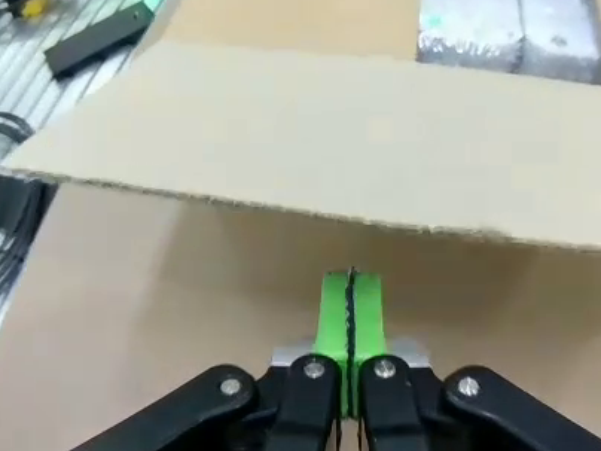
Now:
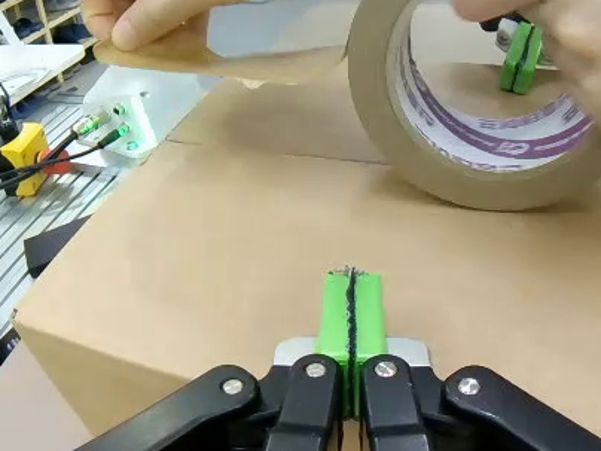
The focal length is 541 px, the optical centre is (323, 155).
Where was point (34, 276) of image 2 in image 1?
[61, 81]
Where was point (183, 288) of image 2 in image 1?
[291, 11]
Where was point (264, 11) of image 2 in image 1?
out of view
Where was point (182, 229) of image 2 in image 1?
out of view
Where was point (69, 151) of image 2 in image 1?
out of view
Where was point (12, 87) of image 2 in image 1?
out of view
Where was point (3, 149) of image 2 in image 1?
out of view
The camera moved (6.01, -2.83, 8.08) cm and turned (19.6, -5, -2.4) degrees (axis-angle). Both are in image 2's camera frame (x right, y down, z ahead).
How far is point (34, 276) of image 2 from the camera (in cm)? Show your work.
Match in image 1: (61, 81)
Lens distortion: too large to triangulate
Depth by eye ~ 54.6 cm
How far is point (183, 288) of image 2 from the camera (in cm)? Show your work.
Match in image 1: (291, 11)
Lens distortion: small
With the camera's turn undone = (291, 11) rotated by (-19.6, 5, 2.4) degrees = (341, 199)
Parallax in x = 341 - 183 = 158 px
Pixels from centre = 341 - 323 = 18 px
Depth = (focal length * move right - pixels from centre * move ahead) / parallax = (541 * 6.01 - 18 * 8.08) / 158 = (3251.41 - 145.44) / 158 = 3105.97 / 158 = 19.7 cm
